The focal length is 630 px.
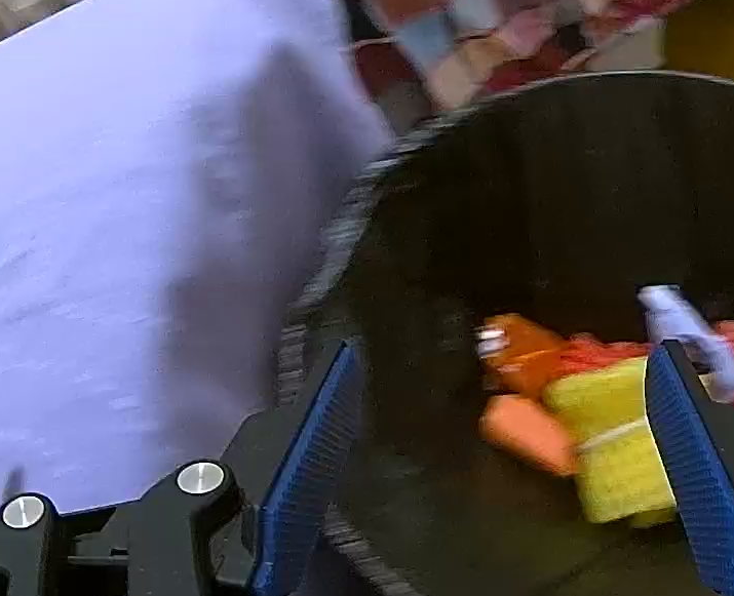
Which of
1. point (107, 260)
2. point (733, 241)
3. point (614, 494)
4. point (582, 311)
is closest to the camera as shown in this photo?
point (107, 260)

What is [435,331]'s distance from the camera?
31.2 cm

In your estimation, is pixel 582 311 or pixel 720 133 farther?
pixel 582 311

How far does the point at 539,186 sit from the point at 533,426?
12.1 centimetres

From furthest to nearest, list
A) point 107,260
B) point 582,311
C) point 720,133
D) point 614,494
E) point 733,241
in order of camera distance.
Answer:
1. point 582,311
2. point 733,241
3. point 720,133
4. point 614,494
5. point 107,260

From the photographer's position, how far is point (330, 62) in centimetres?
32.6

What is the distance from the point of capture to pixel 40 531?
73 mm

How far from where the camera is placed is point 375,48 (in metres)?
0.56

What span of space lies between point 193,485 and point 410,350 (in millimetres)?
214

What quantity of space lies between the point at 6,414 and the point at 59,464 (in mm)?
31

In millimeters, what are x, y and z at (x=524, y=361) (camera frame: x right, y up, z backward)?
(78, -33, -311)

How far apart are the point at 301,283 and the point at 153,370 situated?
0.368ft

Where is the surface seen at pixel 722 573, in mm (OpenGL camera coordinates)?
(42, -37, -66)

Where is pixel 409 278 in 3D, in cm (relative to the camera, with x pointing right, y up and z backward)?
(2.0, 0.9, -29.6)

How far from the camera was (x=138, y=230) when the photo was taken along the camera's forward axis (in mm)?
191

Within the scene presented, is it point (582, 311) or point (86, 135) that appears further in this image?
point (582, 311)

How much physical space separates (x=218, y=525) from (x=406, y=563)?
131 mm

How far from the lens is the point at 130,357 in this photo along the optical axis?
0.16 metres

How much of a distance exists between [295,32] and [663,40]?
1.09 m

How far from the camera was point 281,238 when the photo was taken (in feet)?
0.83

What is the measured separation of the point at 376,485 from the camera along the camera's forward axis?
0.735ft

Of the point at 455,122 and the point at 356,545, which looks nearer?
the point at 356,545

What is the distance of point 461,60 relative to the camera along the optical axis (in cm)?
61.8
